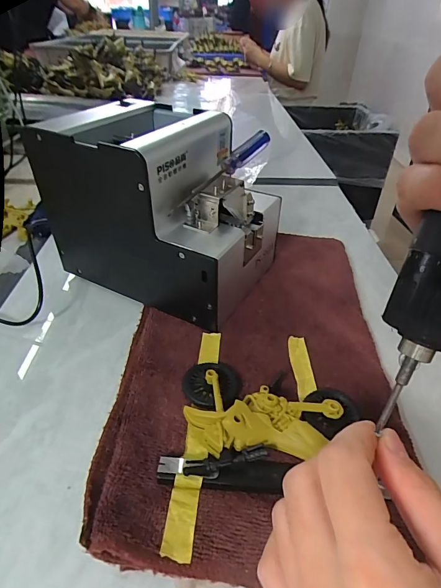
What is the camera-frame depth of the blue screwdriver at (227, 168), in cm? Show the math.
Edge pixels: (169, 214), (268, 134)
Real size parallel to the image plane: about 10.6 cm
Size in pixels = sqrt((268 - 169)^2 + (214 - 134)^2) = 127 px
Focal length: about 360 px
Depth = focal length * real size / size in pixels = 360 * 10.6 / 127 = 30.0 cm
